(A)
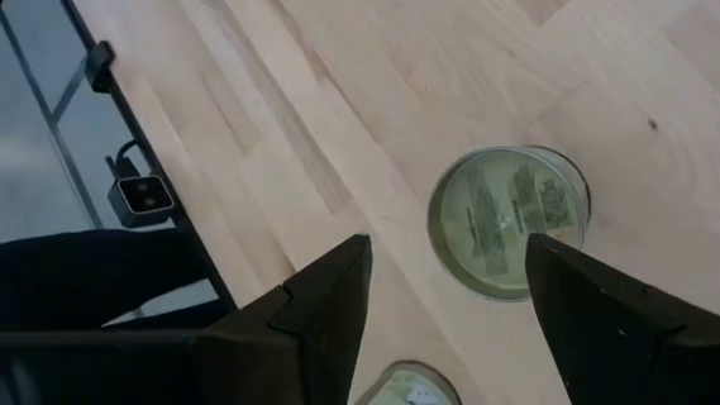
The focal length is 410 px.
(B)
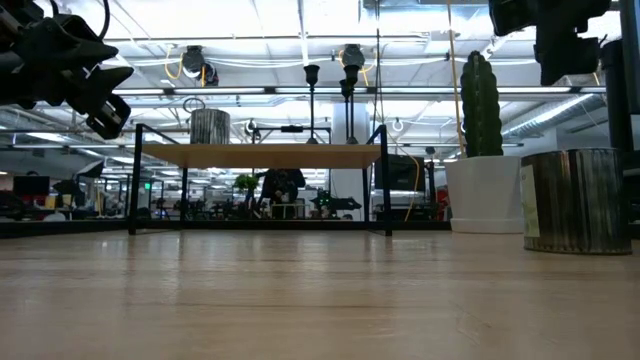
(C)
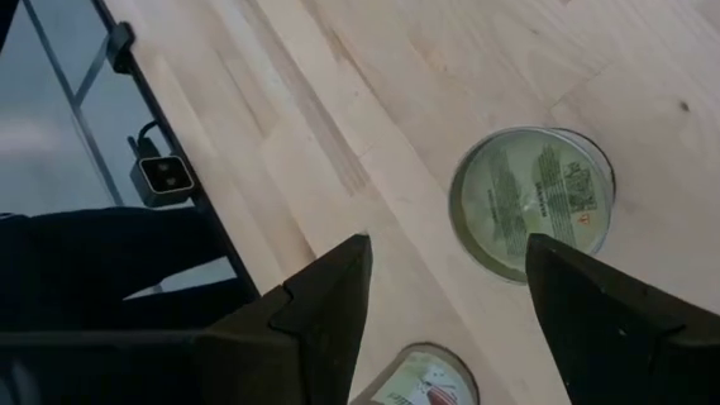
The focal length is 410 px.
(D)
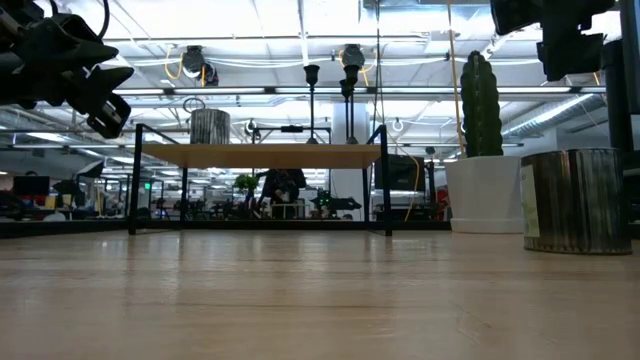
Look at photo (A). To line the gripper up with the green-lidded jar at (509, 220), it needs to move 0.04 m to the right.
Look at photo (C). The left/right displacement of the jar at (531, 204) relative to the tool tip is 0.05 m to the right.
